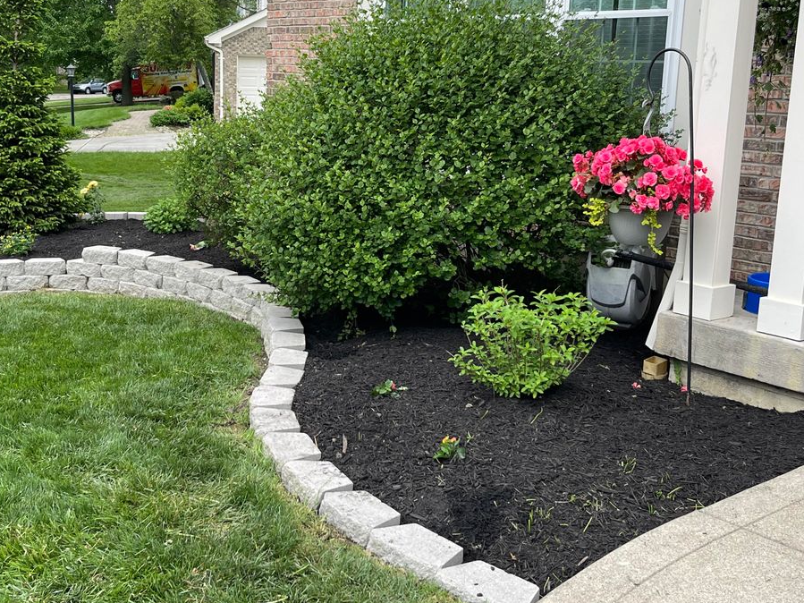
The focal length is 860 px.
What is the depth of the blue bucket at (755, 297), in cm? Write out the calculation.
Edges: (759, 271), (753, 314)
True size: about 21.4 cm
Size in pixels = sqrt((759 - 753)^2 + (314 - 271)^2) = 43 px
Depth = focal length * true size / size in pixels = 860 * 21.4 / 43 = 428.0 cm
